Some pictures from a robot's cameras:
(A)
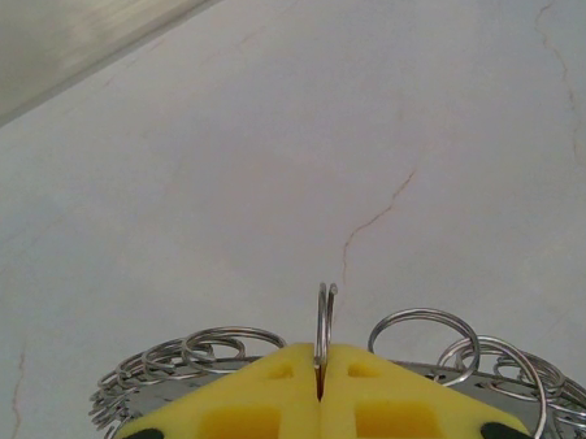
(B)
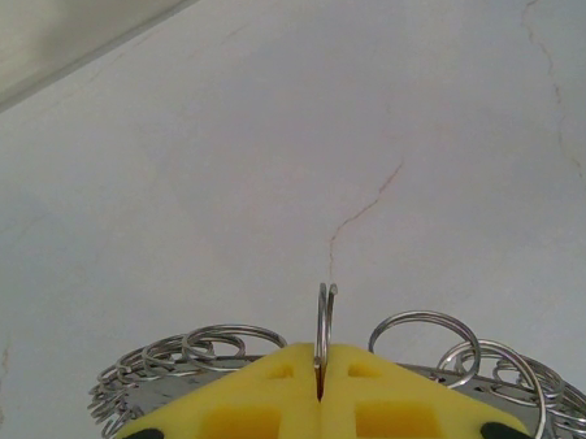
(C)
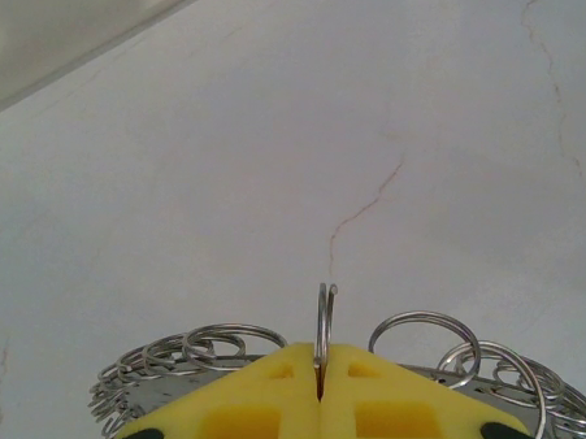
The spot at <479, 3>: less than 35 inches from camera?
yes
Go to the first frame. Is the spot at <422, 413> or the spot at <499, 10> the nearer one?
spot at <422, 413>
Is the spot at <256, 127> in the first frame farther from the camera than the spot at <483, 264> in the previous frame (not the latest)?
yes
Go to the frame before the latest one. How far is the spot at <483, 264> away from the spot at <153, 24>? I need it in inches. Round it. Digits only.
14
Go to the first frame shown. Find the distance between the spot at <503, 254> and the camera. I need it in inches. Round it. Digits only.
11
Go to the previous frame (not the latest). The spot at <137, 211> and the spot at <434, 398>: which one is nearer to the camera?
spot at <434, 398>
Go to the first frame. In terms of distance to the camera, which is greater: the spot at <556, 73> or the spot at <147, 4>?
spot at <147, 4>
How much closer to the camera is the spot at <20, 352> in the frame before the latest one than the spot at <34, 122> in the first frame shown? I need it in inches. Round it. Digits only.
5
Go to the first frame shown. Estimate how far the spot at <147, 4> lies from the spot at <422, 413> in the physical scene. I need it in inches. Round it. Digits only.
20
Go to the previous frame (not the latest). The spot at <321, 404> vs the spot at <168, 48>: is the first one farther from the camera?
no
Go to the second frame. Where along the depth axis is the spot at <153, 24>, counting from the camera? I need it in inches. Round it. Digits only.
19
